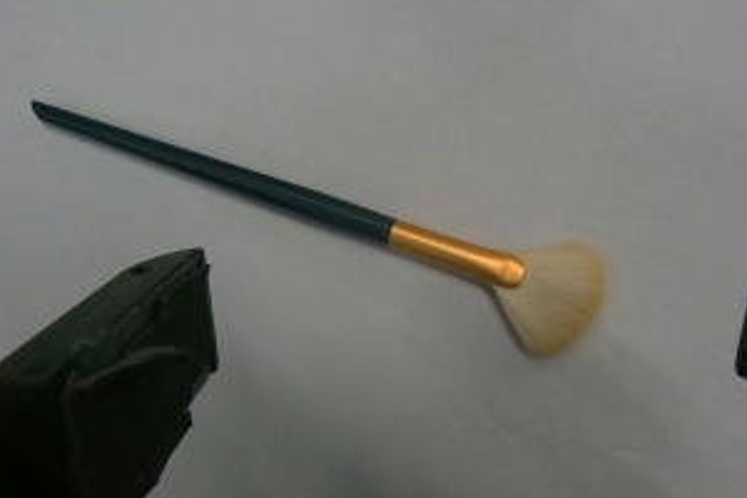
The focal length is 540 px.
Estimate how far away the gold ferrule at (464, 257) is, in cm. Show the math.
Real span: about 3.5 cm
Edge pixels: (389, 235), (523, 276)
Span in pixels = sqrt((523 - 389)^2 + (276 - 235)^2) = 140 px
Depth = focal length * real span / span in pixels = 540 * 3.5 / 140 = 13.5 cm
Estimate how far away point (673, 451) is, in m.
0.135
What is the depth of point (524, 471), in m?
0.135
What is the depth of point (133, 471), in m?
0.068
